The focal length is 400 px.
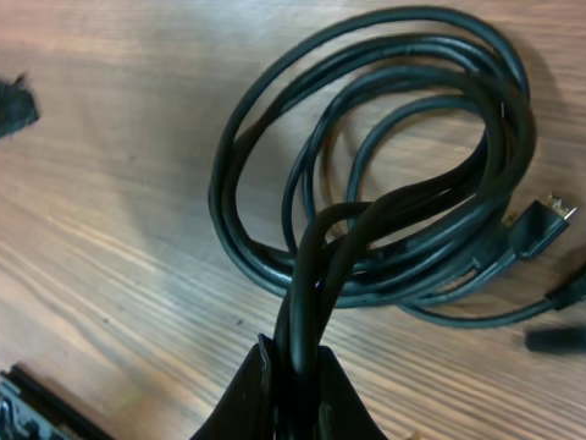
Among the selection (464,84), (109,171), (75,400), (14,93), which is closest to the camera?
(464,84)

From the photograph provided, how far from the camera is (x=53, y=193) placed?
1.151ft

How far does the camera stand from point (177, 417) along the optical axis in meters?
0.330

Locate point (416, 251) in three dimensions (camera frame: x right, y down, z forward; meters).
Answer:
(0.039, 0.010, 0.125)

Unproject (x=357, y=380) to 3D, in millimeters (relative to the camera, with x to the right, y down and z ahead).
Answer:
(38, 95, 234)

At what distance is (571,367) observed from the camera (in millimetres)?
176

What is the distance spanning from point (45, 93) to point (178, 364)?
24.8 cm

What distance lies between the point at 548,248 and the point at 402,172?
72mm

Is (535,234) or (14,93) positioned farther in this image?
(14,93)

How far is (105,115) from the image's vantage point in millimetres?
294

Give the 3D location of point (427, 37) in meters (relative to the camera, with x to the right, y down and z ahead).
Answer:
(0.058, -0.079, 0.169)

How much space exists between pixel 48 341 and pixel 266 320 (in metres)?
0.293

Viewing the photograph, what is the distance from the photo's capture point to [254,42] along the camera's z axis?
0.724ft

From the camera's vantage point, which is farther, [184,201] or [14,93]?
[184,201]

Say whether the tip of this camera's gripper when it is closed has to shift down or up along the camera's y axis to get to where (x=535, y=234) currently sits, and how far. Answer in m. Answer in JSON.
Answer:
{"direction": "up", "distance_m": 0.029}

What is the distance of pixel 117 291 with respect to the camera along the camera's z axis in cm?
33.3

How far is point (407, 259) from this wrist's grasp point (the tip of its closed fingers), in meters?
0.054

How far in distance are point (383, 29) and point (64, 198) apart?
29.9cm

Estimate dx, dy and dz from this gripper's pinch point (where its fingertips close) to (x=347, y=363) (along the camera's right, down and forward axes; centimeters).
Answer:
(3.2, 5.1, 14.1)

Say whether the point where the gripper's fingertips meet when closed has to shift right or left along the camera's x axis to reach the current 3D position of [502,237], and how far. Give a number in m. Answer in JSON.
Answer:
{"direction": "right", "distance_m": 0.087}

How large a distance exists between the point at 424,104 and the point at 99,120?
0.787ft

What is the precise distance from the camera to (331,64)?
7.59 inches

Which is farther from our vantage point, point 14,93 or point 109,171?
point 109,171

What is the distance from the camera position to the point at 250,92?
0.693 ft

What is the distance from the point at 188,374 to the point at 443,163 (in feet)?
0.809

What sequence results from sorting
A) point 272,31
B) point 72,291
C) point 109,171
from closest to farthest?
point 272,31, point 109,171, point 72,291

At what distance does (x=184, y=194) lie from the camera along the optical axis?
271mm
